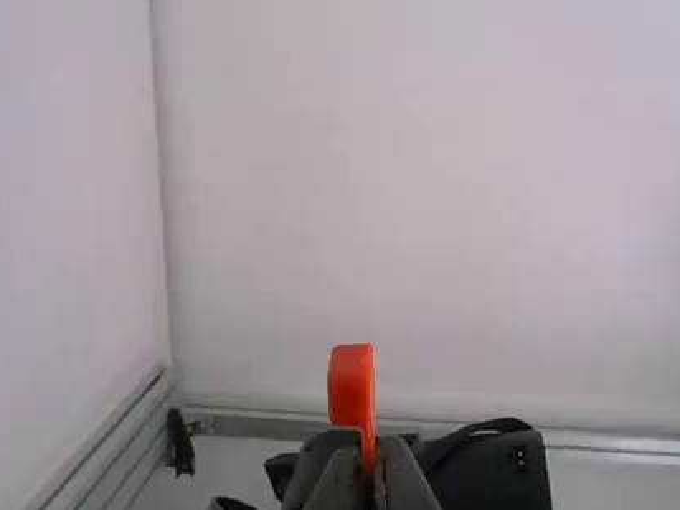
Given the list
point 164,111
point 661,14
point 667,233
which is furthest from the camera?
point 164,111

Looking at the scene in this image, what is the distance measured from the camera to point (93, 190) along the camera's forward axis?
2.592 ft

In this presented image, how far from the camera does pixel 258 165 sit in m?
0.955

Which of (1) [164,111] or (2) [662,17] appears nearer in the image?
(2) [662,17]

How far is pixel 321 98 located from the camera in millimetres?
916

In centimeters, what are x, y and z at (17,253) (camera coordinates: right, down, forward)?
(-31.8, -0.2, 64.6)

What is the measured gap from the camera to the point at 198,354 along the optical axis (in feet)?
3.430

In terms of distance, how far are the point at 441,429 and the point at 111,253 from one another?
544 millimetres

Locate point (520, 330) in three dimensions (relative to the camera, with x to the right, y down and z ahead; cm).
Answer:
(27.1, 11.3, 95.8)

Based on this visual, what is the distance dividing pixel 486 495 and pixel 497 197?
2.281 ft

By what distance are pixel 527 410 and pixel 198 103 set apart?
2.223ft

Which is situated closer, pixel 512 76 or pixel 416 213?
pixel 512 76

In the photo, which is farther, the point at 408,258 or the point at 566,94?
the point at 408,258

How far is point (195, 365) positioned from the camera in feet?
3.449

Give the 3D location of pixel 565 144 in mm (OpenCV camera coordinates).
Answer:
(313, -154, 879)

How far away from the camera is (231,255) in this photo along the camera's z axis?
996 mm

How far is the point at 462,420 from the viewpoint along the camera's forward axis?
1005 millimetres

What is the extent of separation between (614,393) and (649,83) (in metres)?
0.458

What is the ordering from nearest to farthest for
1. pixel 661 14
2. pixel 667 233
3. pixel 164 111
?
pixel 661 14
pixel 667 233
pixel 164 111

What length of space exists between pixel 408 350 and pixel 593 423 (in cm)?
30.7

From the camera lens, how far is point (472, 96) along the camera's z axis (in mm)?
883

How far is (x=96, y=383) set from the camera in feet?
2.671

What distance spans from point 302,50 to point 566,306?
1.744 ft
